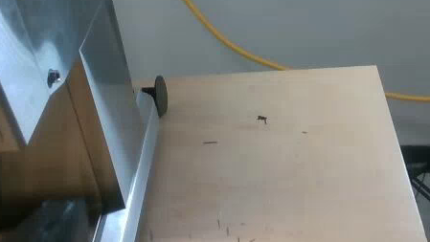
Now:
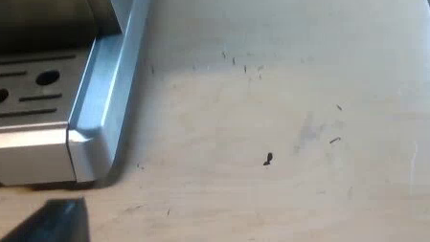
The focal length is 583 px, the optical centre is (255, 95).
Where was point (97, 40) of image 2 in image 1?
[102, 217]
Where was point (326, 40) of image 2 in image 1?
[315, 212]
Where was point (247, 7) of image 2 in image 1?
[242, 170]
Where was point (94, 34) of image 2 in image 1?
[99, 211]
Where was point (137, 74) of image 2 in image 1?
[136, 240]
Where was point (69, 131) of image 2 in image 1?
out of view
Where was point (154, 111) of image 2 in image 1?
out of view
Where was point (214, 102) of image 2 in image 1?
out of view
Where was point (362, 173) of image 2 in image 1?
out of view
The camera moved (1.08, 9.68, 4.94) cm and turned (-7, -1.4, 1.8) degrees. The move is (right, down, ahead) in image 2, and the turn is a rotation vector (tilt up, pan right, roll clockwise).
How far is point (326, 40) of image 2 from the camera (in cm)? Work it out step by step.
Same point in image 1: (315, 212)
Lens distortion: small
With the camera's turn undone = (315, 212) rotated by (7, 1.4, -1.8) degrees = (331, 137)
Parallax in y = 137 - 40 = 97 px
Pixels from centre = 137 - 95 = 42 px
Depth = (focal length · move down - pixels from centre · move ahead) / parallax = (583 · 9.68 - 42 · 4.94) / 97 = (5643.44 - 207.48) / 97 = 5435.96 / 97 = 56.0 cm
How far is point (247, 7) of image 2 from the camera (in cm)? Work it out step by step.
Same point in image 1: (242, 170)
Lens distortion: small
With the camera's turn undone = (242, 170) rotated by (7, 1.4, -1.8) degrees = (258, 99)
Parallax in y = 99 - 7 = 92 px
Pixels from centre = 99 - 95 = 4 px
Depth = (focal length · move down - pixels from centre · move ahead) / parallax = (583 · 9.68 - 4 · 4.94) / 92 = (5643.44 - 19.76) / 92 = 5623.68 / 92 = 61.1 cm
